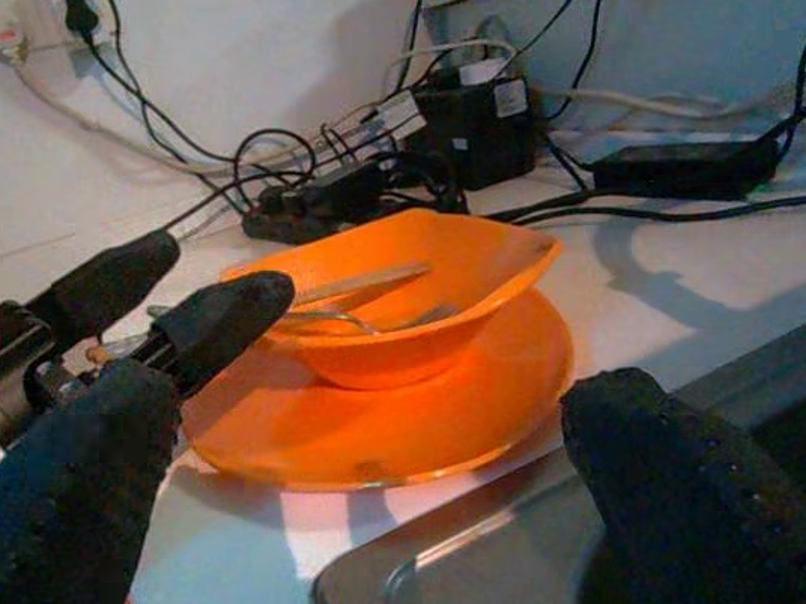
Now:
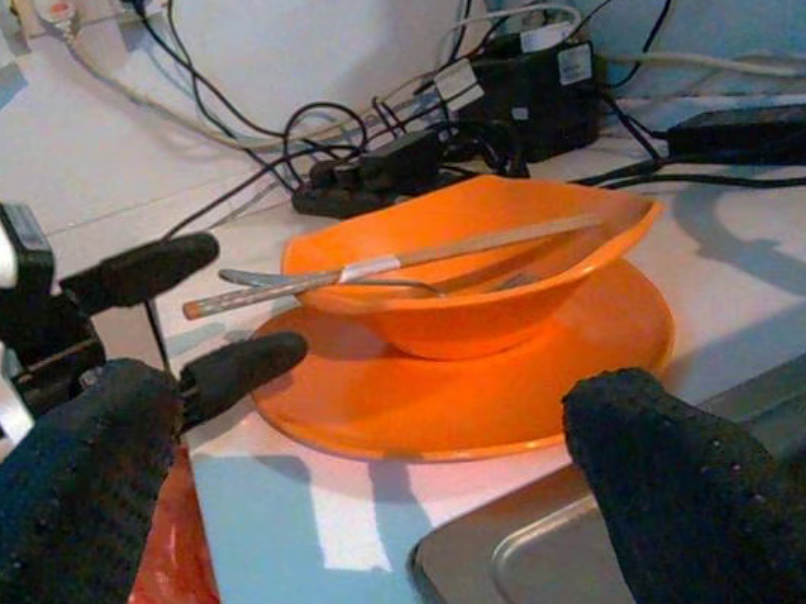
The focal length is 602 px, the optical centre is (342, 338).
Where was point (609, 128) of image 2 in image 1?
[546, 158]
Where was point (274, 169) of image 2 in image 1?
[225, 193]
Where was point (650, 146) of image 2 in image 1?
[579, 178]
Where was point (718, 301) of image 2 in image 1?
[620, 332]
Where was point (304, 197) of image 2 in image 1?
[253, 221]
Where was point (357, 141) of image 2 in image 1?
[306, 167]
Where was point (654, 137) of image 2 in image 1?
[583, 169]
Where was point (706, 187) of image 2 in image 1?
[623, 219]
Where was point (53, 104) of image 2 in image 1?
[0, 129]
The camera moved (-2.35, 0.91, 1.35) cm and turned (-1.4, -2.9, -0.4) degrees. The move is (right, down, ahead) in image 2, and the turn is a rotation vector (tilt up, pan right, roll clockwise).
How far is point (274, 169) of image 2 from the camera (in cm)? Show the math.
Same point in image 1: (225, 193)
Lens distortion: small
With the camera's turn undone = (225, 193) rotated by (1.4, 2.9, 0.4) degrees = (257, 178)
Parallax in x = 257 - 274 = -17 px
Pixels from centre = 257 - 342 = -85 px
Depth = (focal length * move right - pixels from centre * move ahead) / parallax = (602 * (-2.35) - (-85) * 1.35) / (-17) = (-1414.7 - (-114.75)) / (-17) = -1299.95 / (-17) = 76.5 cm
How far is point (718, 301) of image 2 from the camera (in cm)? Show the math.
Same point in image 1: (620, 332)
Lens distortion: small
With the camera's turn undone = (620, 332) rotated by (1.4, 2.9, 0.4) degrees = (658, 319)
Parallax in x = 658 - 718 = -60 px
Pixels from centre = 658 - 342 = 316 px
Depth = (focal length * move right - pixels from centre * move ahead) / parallax = (602 * (-2.35) - 316 * 1.35) / (-60) = (-1414.7 - 426.6) / (-60) = -1841.3 / (-60) = 30.7 cm
